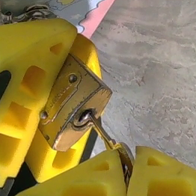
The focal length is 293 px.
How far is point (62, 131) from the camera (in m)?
0.103
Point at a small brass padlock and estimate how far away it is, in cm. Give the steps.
Pixel: (69, 99)
Edge pixels: (53, 148), (91, 71)
Span in pixels = √((91 - 53)² + (148 - 71)²) = 86 px
True span ≈ 3.1 cm
Distance = focal length · true span / span in pixels = 293 · 3.1 / 86 = 10.6 cm
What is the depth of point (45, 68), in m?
0.111
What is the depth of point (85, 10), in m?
0.151
